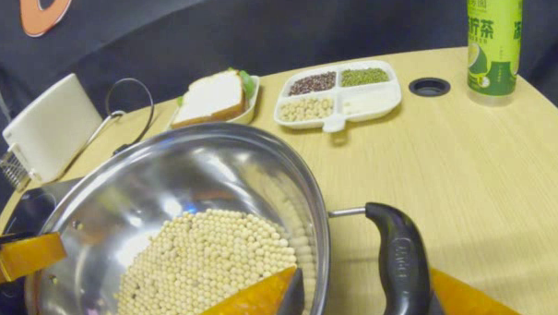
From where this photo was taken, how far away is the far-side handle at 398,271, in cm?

roughly 10.6 centimeters

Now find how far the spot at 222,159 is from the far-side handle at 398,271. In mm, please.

roughly 183 millimeters

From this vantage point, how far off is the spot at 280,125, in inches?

roughly 14.5 inches

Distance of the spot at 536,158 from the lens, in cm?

roughly 19.6 centimeters

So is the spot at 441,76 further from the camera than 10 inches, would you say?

yes

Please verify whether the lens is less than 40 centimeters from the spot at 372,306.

yes

